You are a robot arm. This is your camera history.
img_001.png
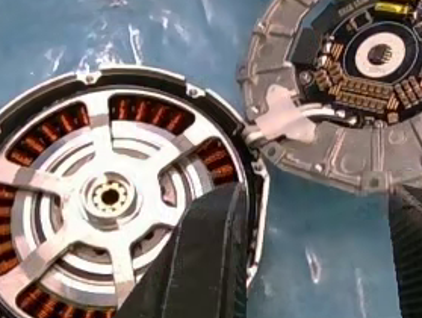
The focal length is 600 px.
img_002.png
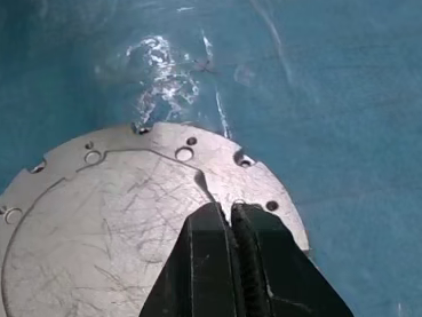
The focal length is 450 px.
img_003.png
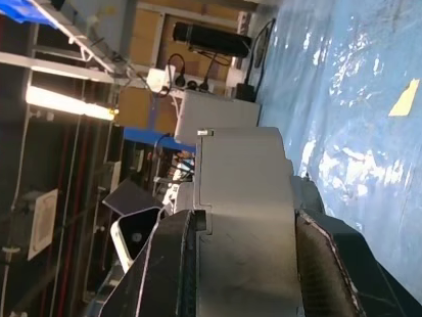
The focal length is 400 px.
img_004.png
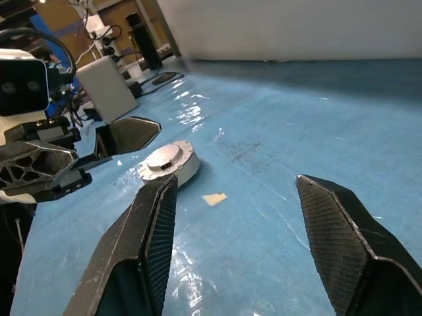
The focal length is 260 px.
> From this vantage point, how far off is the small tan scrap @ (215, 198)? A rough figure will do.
32 centimeters.
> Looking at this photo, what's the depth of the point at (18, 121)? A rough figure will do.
19 centimeters.
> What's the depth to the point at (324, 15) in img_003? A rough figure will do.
50 centimeters.
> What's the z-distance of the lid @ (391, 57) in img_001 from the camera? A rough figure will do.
18 centimeters.
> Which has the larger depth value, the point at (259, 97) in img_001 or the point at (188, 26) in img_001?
The point at (188, 26) in img_001.
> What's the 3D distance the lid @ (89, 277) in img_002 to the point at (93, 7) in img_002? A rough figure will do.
17 centimeters.
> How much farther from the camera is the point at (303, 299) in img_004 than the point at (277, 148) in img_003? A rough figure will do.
8 centimeters.
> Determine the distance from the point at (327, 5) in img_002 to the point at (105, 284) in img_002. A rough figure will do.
19 centimeters.
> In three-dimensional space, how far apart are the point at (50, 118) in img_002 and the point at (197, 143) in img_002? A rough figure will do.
8 centimeters.
